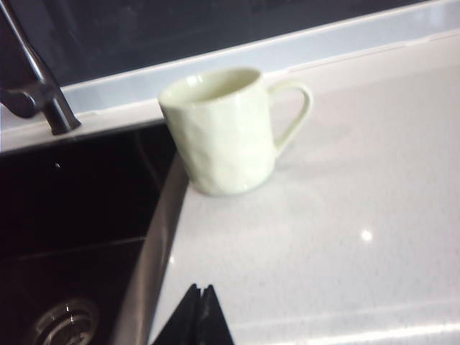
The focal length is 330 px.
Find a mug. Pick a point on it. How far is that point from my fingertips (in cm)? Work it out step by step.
Where the fingertips would meet: at (203, 298), depth ~ 9.6 cm
Mug: at (216, 113), depth ~ 24.4 cm
Ahead = object depth - fingertip depth = 24.4 - 9.6 = 14.8 cm
Right of the fingertips ~ -0.4 cm
Down from the fingertips ~ -8.1 cm
Straight-line distance = sqrt(ahead**2 + right**2 + down**2) = sqrt(14.8**2 + (-0.4)**2 + (-8.1)**2) = 16.9 cm
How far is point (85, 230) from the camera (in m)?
0.569
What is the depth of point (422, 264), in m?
0.191
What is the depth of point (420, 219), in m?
0.220
